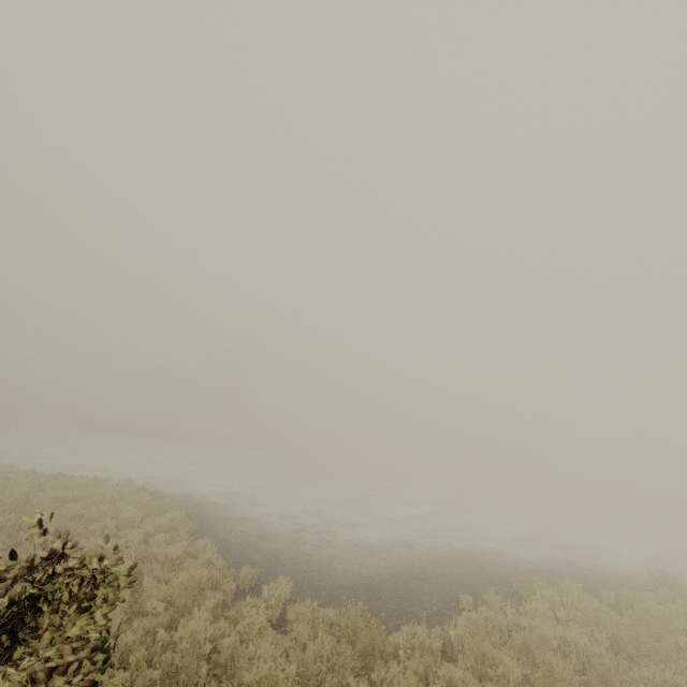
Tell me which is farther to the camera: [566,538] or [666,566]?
[566,538]

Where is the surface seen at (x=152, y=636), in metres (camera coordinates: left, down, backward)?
(3.03, 4.65, -5.46)

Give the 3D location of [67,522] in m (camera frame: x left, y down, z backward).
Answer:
(7.36, 4.76, -9.15)

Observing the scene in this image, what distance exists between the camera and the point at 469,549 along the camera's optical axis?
42.9 feet

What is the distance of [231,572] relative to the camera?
317 inches

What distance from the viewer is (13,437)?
31328mm

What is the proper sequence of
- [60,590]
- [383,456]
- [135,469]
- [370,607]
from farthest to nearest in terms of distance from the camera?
[383,456] → [135,469] → [370,607] → [60,590]

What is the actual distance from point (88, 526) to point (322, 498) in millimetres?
13227

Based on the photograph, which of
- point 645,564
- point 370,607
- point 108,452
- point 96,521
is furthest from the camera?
point 108,452

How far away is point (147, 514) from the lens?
10.6 m

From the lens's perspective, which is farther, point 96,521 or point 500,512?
point 500,512

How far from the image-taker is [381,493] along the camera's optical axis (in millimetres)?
25609

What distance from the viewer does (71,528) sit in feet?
27.7

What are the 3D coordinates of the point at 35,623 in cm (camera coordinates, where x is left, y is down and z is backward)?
(253, 230, -283)

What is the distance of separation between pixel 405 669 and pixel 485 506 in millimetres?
23393

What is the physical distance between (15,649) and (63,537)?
81 centimetres

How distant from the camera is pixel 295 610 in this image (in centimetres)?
616

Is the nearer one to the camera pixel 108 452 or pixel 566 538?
pixel 566 538

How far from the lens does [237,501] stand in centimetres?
1617

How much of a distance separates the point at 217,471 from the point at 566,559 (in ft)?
71.8

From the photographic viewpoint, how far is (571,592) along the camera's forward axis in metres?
9.05

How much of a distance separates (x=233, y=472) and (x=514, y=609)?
73.6ft

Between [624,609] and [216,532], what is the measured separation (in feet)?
38.4
